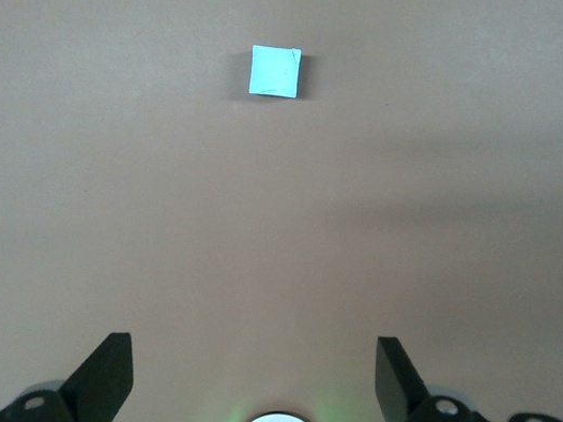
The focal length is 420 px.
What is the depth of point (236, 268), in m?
0.656
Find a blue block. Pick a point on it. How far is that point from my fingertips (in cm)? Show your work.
Where the fingertips would meet: pixel (254, 360), depth ≈ 16.4 cm
Blue block: pixel (275, 64), depth ≈ 52.6 cm
Ahead = object depth - fingertip depth = 52.6 - 16.4 = 36.2 cm
Right of the fingertips ≈ 0.4 cm
Down from the fingertips ≈ -23.8 cm
Distance = sqrt(ahead^2 + right^2 + down^2) = sqrt(36.2^2 + 0.4^2 + (-23.8)^2) = 43.3 cm
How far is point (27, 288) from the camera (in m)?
0.677
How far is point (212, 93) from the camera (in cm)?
59.0
